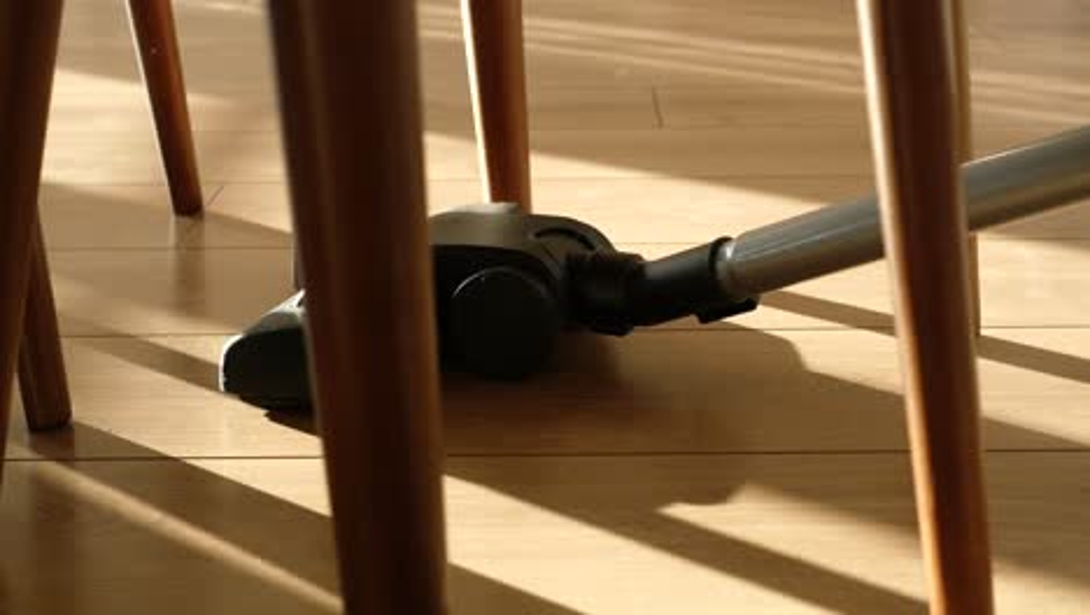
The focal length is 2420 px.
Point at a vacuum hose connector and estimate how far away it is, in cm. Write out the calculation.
Location: (650, 290)
Opposite edges: (571, 292), (755, 299)
Size in the image = sqrt((755 - 571)^2 + (299 - 292)^2) = 184 px
Physical size: about 11.6 cm
Depth = focal length * physical size / size in the image = 2420 * 11.6 / 184 = 152.6 cm
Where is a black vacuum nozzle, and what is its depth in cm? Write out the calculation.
Location: (501, 299)
Opposite edges: (227, 355), (716, 252)
Size in the image = sqrt((716 - 227)^2 + (355 - 252)^2) = 500 px
Physical size: about 31.4 cm
Depth = focal length * physical size / size in the image = 2420 * 31.4 / 500 = 152.0 cm
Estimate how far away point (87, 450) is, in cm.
146.4
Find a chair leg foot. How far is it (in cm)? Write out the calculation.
Location: (43, 350)
Opposite edges: (36, 229), (47, 427)
Size in the image = sqrt((47 - 36)^2 + (427 - 229)^2) = 198 px
Physical size: about 12.0 cm
Depth = focal length * physical size / size in the image = 2420 * 12.0 / 198 = 146.7 cm
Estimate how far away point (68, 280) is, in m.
1.747
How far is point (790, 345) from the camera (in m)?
1.597
